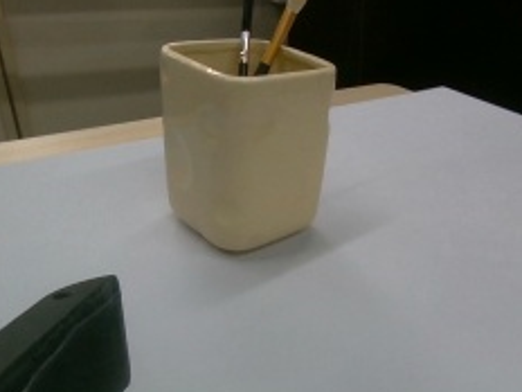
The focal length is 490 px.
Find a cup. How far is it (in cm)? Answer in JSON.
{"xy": [244, 122], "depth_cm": 25.3}
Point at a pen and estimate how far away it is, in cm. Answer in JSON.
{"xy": [244, 52], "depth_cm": 31.0}
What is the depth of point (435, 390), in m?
0.235
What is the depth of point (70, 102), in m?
1.401
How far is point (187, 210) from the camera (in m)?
0.308
